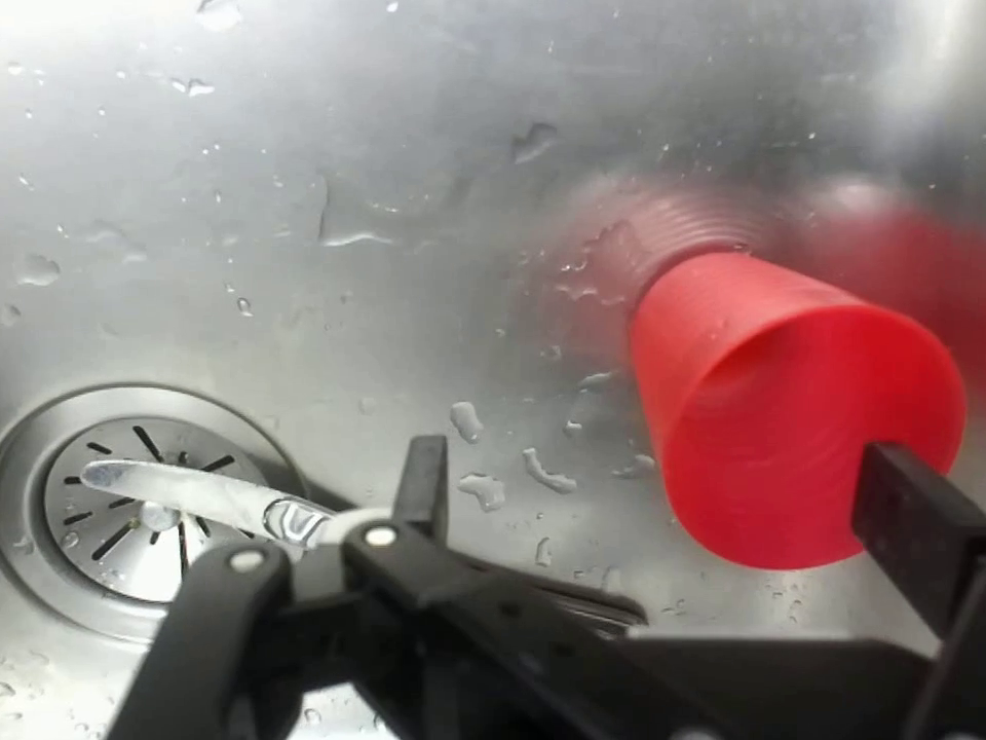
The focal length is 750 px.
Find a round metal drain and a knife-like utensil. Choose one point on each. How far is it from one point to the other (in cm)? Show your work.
Round metal drain: at (100, 551), depth ~ 28.8 cm
Knife-like utensil: at (259, 510), depth ~ 27.3 cm
Difference across the image ~ 6.8 cm
Depth difference = 28.8 - 27.3 = 1.5 cm
Straight-line distance = sqrt(difference across the image**2 + depth difference**2) = sqrt(6.8**2 + 1.5**2) = 7.0 cm
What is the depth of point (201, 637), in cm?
9.1
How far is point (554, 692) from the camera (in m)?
0.078
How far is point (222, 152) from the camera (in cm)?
22.8
